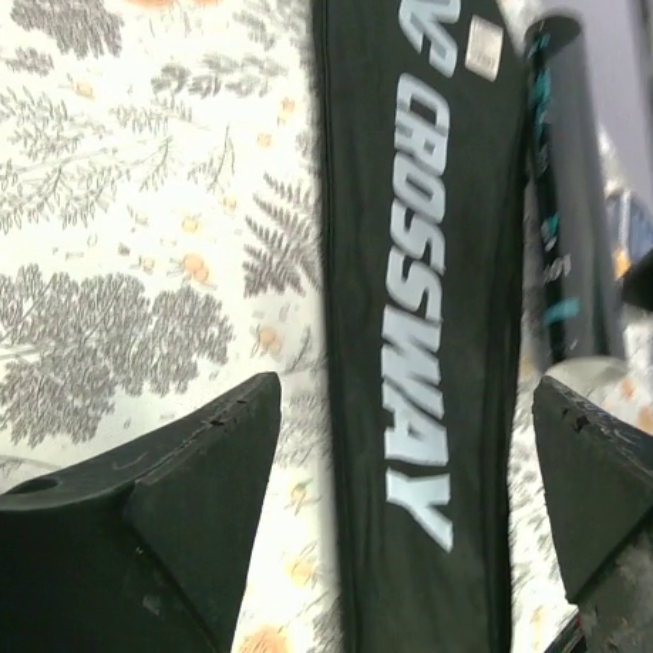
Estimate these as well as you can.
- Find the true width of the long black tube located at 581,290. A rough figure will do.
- Approximately 6 centimeters
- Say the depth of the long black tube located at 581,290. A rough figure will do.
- Approximately 45 centimeters
